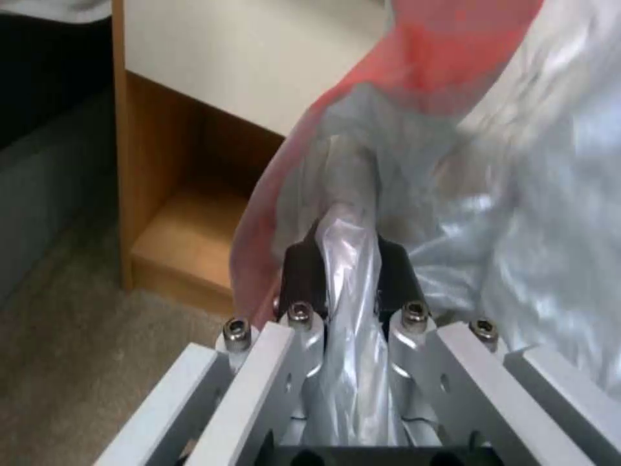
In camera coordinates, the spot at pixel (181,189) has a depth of 58.8 centimetres.
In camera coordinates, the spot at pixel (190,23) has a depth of 32.2 centimetres.
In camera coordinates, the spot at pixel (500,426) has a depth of 6.3 centimetres.
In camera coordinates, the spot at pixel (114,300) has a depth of 48.3 centimetres.
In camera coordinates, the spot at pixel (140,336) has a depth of 46.1 centimetres.
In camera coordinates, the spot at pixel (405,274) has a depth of 11.3 centimetres.
